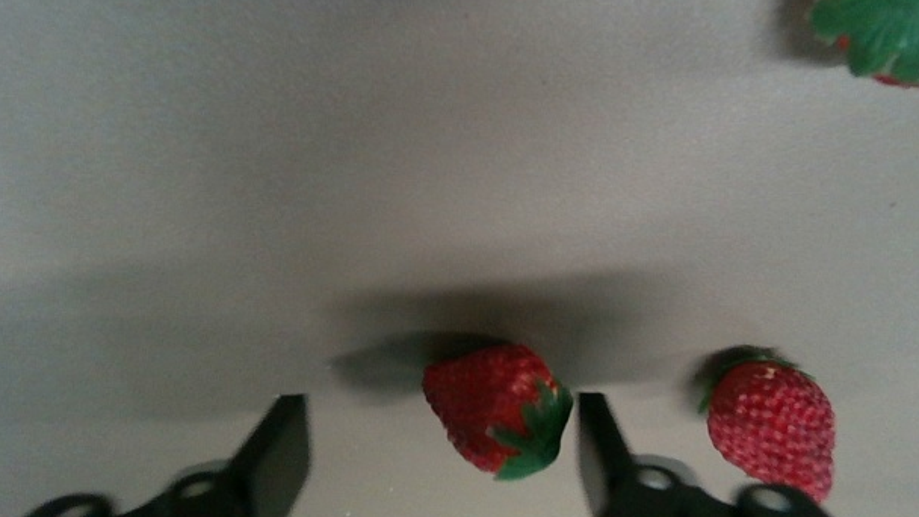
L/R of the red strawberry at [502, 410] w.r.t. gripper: right
